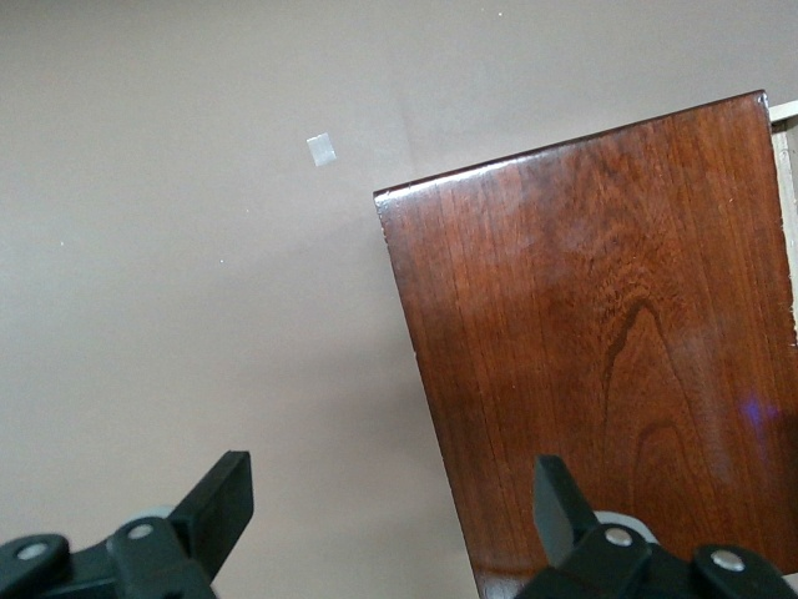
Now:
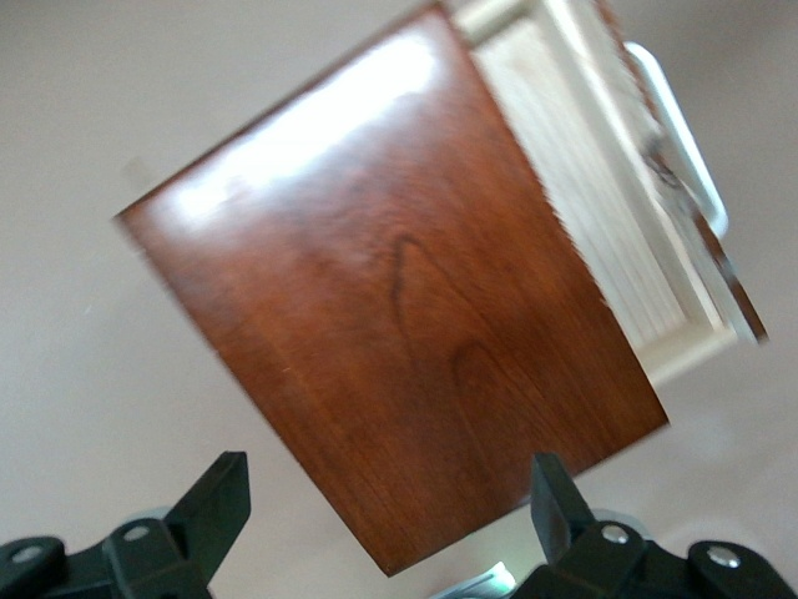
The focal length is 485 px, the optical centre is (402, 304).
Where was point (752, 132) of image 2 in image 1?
out of view
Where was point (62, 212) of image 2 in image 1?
[235, 162]
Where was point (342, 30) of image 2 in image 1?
[564, 80]
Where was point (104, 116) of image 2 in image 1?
[311, 86]
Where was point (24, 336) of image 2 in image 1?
[149, 267]
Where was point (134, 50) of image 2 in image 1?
[363, 35]
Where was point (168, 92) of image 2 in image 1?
[381, 83]
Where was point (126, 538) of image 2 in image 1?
on the gripper
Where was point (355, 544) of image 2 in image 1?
[395, 576]
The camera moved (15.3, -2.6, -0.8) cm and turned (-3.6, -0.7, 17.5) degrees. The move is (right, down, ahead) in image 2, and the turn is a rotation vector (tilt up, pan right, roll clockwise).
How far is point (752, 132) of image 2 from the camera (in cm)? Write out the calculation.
Same point in image 1: out of view, so can't triangulate
Depth: about 51.4 cm
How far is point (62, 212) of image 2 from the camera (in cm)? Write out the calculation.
Same point in image 1: (235, 162)
Lens distortion: small
With the camera's turn undone = (235, 162) rotated by (3.6, 0.7, -17.5) degrees = (199, 187)
Disparity in x = 199 - 62 = 137 px
Pixels from centre = 199 - 402 = -203 px
Depth = (focal length * move right - pixels from centre * move ahead) / disparity = (485 * 15.3 - (-203) * (-0.8)) / 137 = (7420.5 - 162.4) / 137 = 7258.1 / 137 = 53.0 cm
